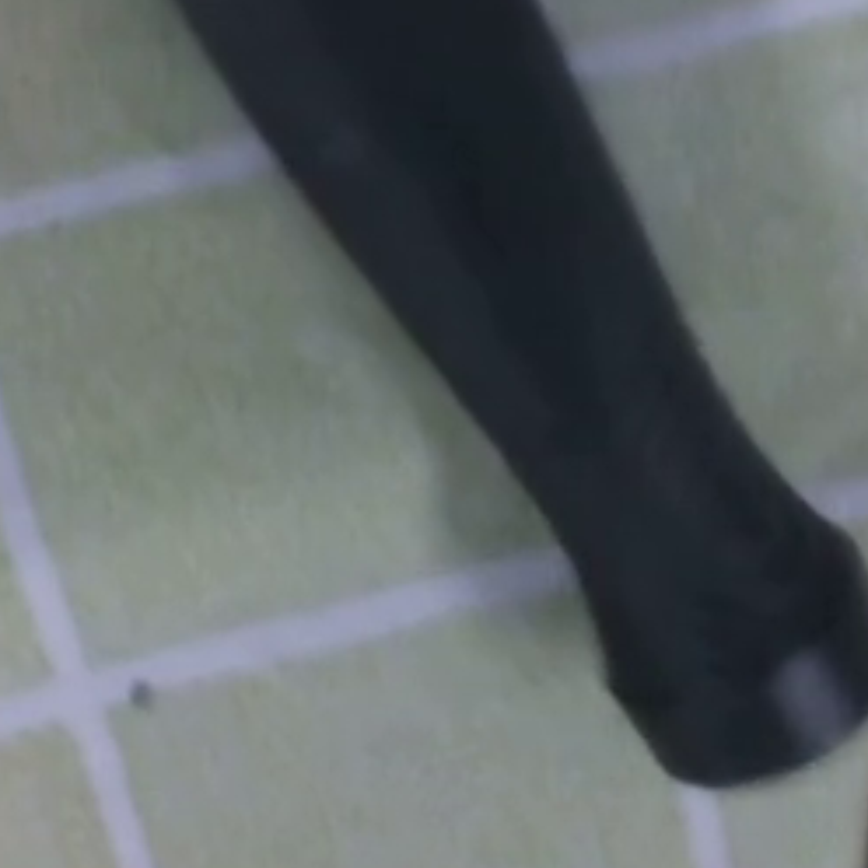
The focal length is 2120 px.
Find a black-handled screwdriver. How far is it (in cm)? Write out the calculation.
Location: (449, 215)
Edge pixels: (332, 234), (578, 92)
Size in the image = √((578 − 332)² + (234 − 92)²) = 284 px
Actual size ≈ 2.0 cm
Distance = focal length × actual size / size in the image = 2120 × 2.0 / 284 = 14.9 cm
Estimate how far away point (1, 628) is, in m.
0.179
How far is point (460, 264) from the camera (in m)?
0.150
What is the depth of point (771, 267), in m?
0.173
